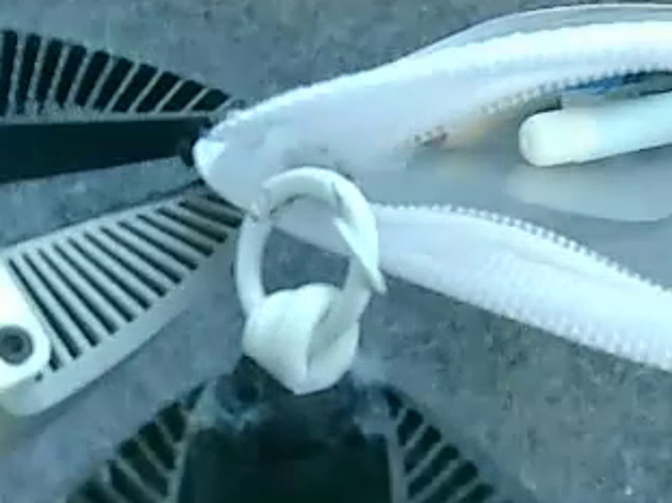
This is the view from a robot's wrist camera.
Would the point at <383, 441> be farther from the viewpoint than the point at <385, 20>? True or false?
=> false
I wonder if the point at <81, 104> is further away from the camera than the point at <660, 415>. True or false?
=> false
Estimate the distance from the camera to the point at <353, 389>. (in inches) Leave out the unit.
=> 4.8
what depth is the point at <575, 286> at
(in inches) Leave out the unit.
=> 5.0
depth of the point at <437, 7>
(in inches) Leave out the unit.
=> 13.4
